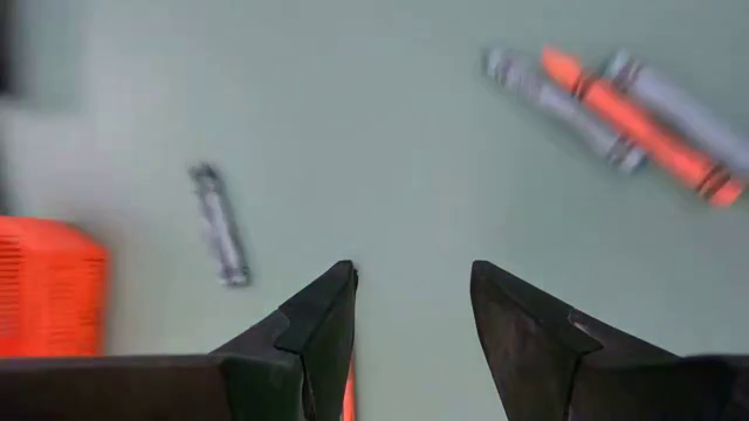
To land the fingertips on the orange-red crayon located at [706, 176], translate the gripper 11.4 cm to the right, 2.1 cm up and 4.3 cm forward.
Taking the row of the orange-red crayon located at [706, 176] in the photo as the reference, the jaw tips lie below it.
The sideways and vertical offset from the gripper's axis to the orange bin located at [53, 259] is 27.9 cm to the left and 8.4 cm down.
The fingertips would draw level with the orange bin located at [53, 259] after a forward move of 18.1 cm.
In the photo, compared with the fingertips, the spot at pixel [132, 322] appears lower.
